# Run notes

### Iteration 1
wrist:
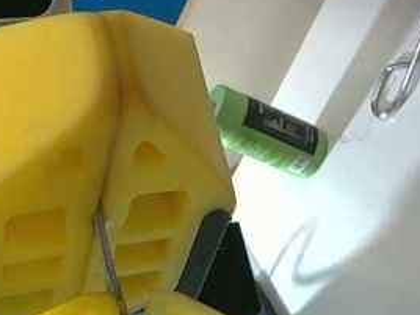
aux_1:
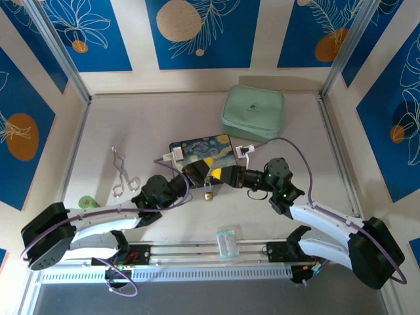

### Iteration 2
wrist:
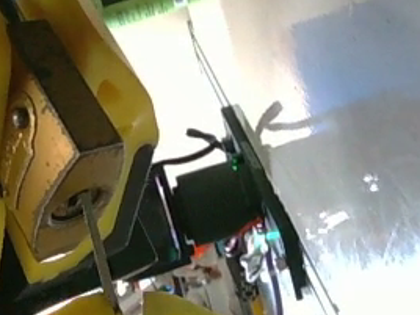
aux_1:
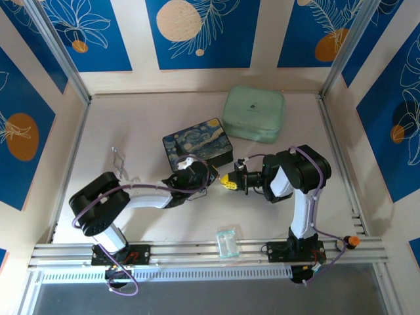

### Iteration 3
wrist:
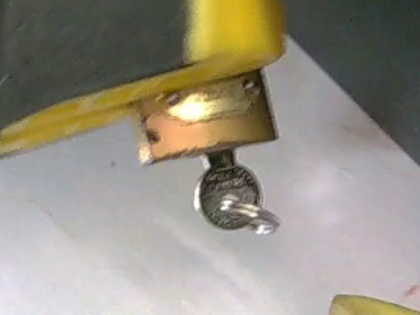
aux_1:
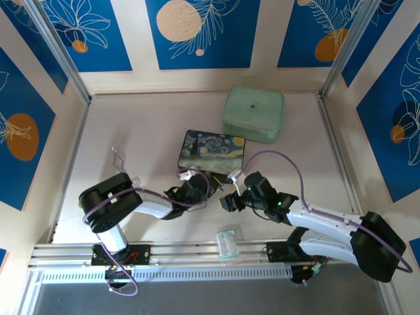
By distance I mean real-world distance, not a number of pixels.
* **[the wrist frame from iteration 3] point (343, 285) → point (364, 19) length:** 3 inches.
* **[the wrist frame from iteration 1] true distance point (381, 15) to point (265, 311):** 11 inches.
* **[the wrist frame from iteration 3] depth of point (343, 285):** 6 inches.
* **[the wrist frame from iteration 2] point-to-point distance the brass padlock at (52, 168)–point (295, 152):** 10 inches.
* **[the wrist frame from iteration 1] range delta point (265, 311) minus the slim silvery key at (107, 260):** 17 inches.
